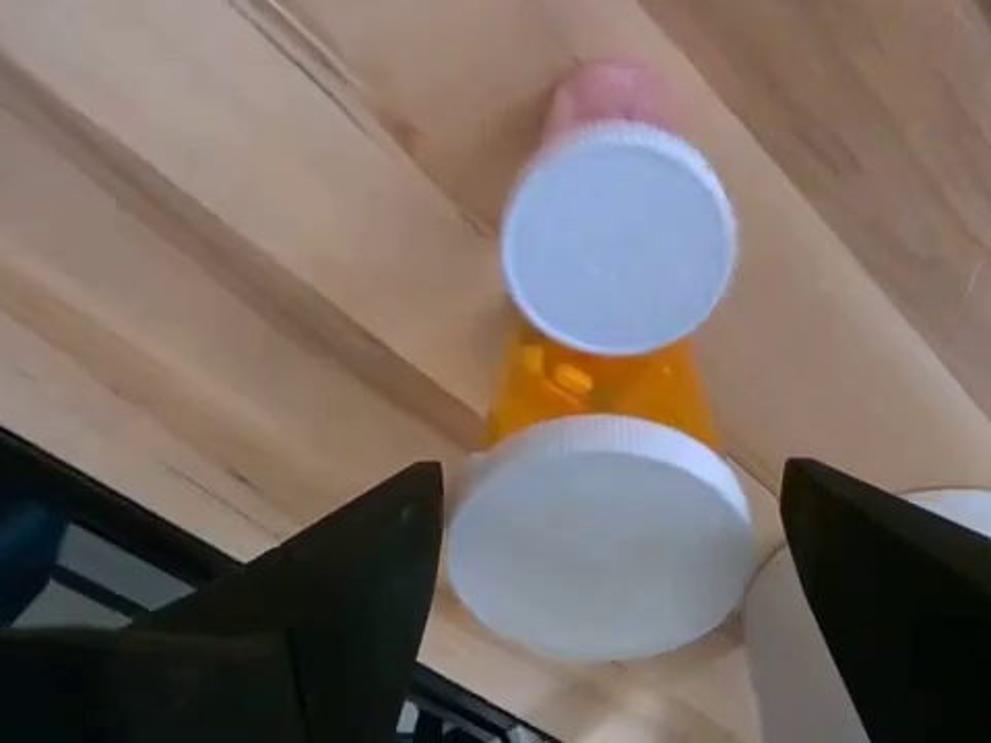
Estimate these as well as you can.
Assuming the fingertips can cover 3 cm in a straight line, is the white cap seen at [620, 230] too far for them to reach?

yes

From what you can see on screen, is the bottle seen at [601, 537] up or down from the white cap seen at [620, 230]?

down

